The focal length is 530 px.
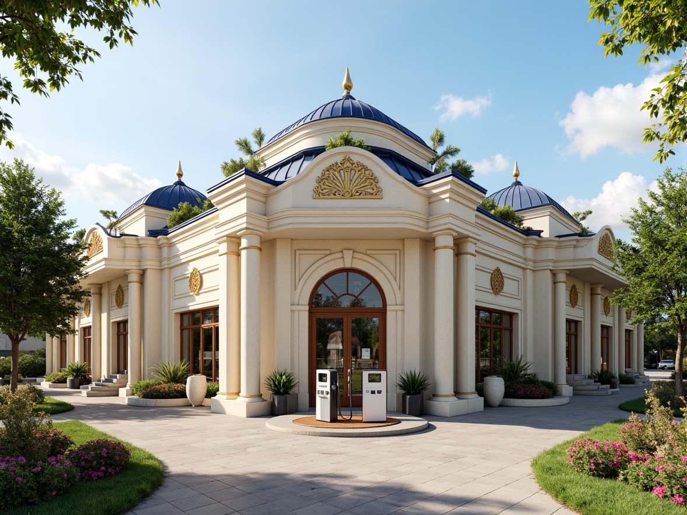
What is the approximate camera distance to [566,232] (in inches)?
1002

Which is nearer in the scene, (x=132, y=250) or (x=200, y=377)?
(x=200, y=377)

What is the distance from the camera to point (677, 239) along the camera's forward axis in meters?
17.0

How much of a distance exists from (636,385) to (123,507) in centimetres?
2998

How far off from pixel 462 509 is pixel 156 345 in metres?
17.3

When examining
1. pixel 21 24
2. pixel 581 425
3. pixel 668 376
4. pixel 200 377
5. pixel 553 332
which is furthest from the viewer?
pixel 668 376

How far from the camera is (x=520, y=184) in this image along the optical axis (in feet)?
89.1

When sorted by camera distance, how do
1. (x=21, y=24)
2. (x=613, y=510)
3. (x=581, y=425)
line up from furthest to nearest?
(x=581, y=425) > (x=21, y=24) > (x=613, y=510)

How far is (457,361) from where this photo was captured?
52.3 ft

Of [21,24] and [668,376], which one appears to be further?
[668,376]

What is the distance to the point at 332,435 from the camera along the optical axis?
449 inches

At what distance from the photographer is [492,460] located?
9.03 metres

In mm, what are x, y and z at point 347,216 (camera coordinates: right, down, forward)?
(97, -1144, 14664)

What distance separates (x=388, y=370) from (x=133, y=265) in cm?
1189

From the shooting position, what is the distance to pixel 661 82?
9151mm

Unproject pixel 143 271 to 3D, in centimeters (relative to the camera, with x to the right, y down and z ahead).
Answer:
(-824, 59, 2182)

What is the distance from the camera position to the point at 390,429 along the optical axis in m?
11.6

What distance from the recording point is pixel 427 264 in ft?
52.7

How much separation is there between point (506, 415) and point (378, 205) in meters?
6.91

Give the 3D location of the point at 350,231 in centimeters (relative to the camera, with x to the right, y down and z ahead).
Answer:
(20, -74, 1503)

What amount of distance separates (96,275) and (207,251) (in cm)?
783

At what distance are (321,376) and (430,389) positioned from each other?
4.16 m

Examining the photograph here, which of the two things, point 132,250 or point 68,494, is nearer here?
point 68,494
